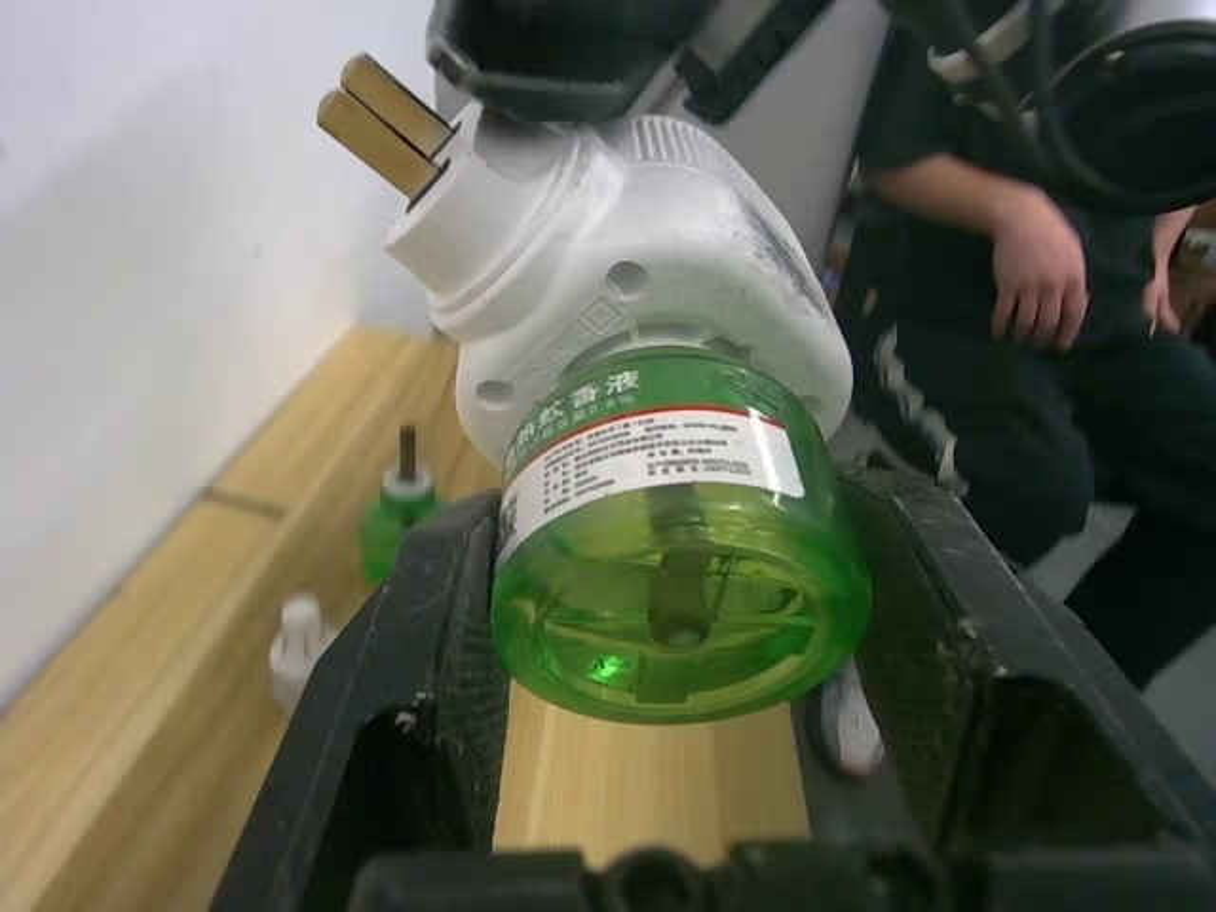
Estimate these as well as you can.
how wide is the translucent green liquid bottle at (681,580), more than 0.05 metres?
No.
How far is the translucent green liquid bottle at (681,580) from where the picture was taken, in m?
0.077 metres.
